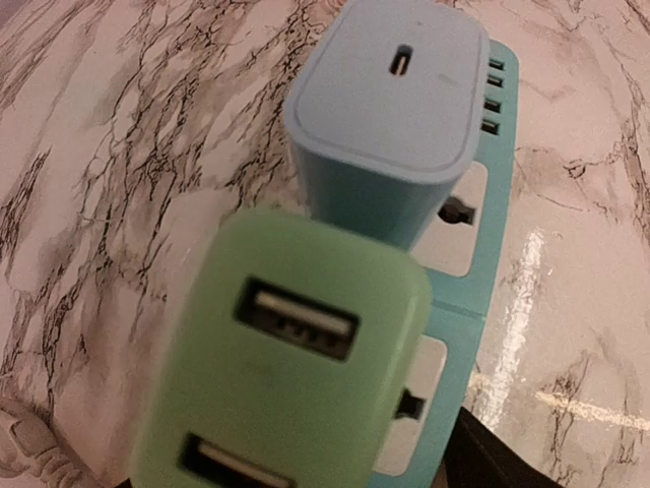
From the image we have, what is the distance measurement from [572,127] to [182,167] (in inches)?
6.85

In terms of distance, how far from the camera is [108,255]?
0.119 m

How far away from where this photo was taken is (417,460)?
67mm

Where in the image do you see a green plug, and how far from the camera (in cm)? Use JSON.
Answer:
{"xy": [284, 356], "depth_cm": 3.2}

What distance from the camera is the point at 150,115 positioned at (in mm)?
139

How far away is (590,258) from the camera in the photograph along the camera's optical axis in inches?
4.23

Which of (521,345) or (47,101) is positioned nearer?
(521,345)

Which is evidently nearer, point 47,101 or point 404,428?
point 404,428

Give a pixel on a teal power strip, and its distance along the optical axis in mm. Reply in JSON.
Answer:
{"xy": [462, 295], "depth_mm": 77}

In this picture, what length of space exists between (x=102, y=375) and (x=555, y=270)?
0.174 m

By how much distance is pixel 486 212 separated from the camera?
8.4 cm

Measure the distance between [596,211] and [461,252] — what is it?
3.39 inches

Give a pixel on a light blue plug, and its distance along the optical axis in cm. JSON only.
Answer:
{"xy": [391, 102], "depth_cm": 4.4}

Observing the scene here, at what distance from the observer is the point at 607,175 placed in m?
0.117

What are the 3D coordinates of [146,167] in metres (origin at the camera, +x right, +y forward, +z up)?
(-0.079, 0.130, 0.036)

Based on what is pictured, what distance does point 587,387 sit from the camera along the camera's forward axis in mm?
94

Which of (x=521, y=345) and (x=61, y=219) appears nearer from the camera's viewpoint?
(x=521, y=345)

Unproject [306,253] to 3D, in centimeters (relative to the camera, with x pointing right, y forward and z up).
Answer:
(-0.3, 3.5, 0.0)

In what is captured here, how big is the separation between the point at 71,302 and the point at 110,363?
3.3cm

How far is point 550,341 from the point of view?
100mm
